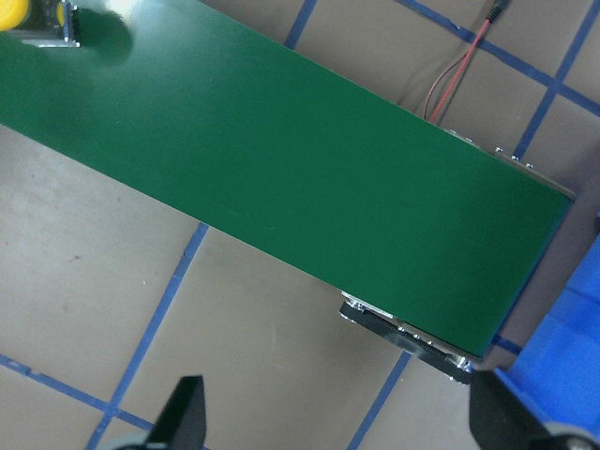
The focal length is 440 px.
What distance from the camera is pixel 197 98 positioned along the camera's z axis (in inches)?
12.96

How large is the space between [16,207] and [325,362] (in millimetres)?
331

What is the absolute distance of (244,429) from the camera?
17.56 inches

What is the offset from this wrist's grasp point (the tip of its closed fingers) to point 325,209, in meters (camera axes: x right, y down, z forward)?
(0.007, -0.070, 0.182)

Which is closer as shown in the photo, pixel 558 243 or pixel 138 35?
pixel 138 35

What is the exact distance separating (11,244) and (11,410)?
0.563 feet

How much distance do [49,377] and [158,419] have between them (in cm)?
39.3

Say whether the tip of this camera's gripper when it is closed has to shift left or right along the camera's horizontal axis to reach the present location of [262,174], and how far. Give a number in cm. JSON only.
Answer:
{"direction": "left", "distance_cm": 4.3}

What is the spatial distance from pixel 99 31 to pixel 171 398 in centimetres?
29.5

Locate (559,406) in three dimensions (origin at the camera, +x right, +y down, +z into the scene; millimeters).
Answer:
(211, 149, 356)

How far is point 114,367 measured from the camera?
43.3 centimetres

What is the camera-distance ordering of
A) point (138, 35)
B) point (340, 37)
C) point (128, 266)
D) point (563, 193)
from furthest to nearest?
point (128, 266) → point (340, 37) → point (563, 193) → point (138, 35)

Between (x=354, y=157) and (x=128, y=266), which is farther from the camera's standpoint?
(x=128, y=266)

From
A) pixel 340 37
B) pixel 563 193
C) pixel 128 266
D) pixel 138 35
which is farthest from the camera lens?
pixel 128 266

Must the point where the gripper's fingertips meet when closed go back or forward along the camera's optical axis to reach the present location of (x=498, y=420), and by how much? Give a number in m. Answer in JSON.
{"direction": "back", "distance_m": 0.038}

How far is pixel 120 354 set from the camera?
1.414ft

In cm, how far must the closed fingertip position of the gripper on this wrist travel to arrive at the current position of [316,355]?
28.6

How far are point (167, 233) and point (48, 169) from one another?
0.123m

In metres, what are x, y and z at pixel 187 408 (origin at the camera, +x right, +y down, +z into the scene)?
(-0.033, 0.052, 0.124)

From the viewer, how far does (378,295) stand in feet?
1.159

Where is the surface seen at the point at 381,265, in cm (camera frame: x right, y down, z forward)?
(6.3, 3.3, 35.0)

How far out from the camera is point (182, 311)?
0.426 meters

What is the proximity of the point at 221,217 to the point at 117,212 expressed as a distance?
0.131 meters

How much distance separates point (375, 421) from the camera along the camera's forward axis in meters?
0.449

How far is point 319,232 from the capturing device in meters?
0.345

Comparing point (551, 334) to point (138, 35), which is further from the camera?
point (551, 334)

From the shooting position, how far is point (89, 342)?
42.8cm
